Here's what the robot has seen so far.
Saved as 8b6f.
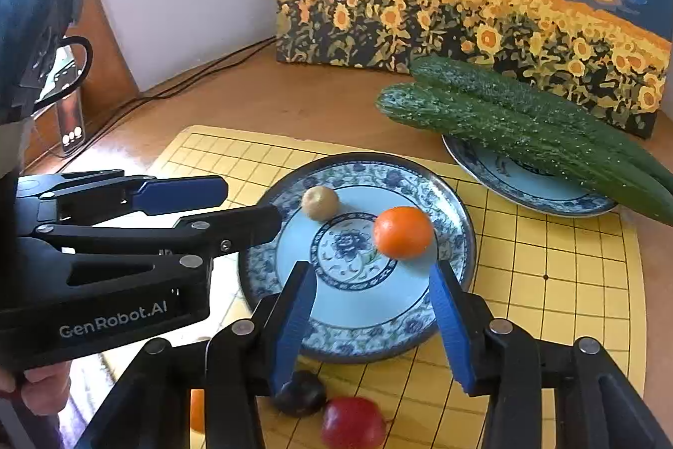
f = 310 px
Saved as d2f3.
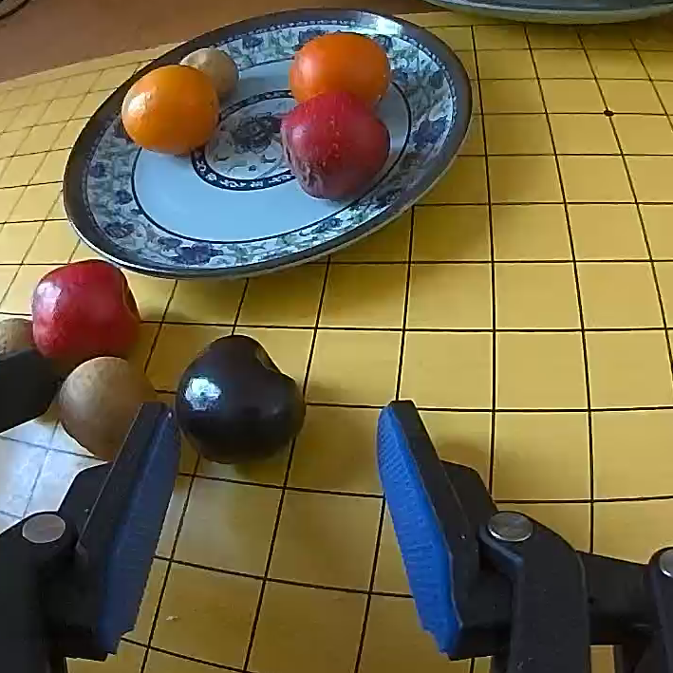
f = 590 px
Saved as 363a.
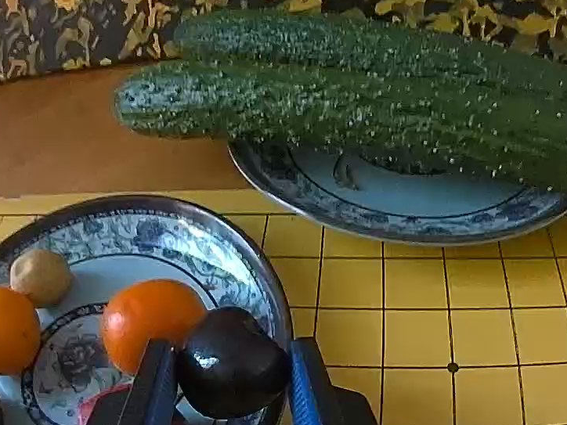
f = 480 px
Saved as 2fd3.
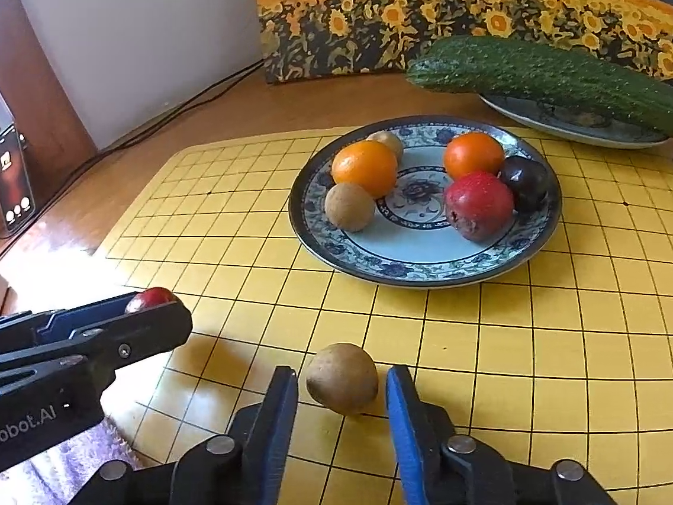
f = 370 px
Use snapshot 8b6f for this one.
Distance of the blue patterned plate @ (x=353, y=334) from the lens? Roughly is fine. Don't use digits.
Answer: One hundred fifty-seven millimetres
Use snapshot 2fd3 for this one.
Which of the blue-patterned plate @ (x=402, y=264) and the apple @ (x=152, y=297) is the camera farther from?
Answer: The blue-patterned plate
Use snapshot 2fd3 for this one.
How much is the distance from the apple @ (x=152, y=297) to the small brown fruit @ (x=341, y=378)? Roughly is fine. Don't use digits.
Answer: Ninety-two millimetres
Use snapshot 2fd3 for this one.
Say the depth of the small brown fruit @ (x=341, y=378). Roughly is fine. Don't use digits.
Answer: One hundred nineteen millimetres
